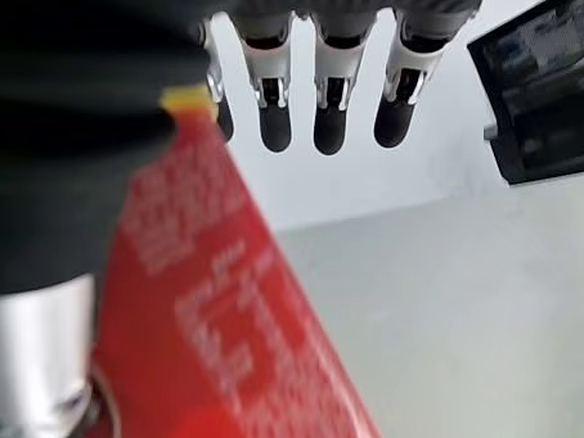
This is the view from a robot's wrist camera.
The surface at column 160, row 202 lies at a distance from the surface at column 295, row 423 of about 6.4 centimetres.
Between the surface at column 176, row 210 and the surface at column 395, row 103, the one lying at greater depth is the surface at column 395, row 103.
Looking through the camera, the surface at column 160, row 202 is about 9.2 centimetres away.
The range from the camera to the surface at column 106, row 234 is 6.2 centimetres.
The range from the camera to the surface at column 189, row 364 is 9.6 centimetres.
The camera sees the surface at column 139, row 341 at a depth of 9.3 centimetres.
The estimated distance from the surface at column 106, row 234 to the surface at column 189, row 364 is 4.6 centimetres.
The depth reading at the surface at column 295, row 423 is 10.2 centimetres.
